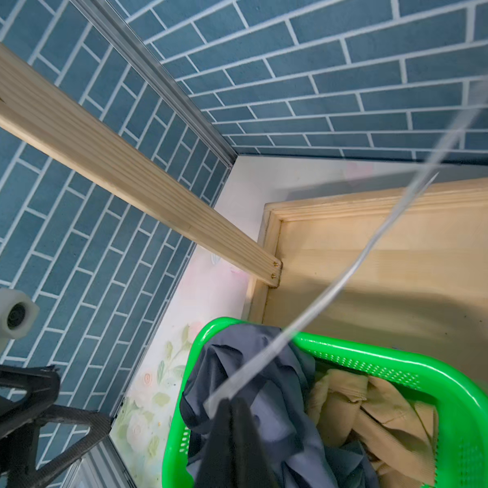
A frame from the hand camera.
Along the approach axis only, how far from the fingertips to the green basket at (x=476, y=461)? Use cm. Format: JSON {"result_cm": 8.5}
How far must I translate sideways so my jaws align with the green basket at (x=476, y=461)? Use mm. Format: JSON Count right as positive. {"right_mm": 229}
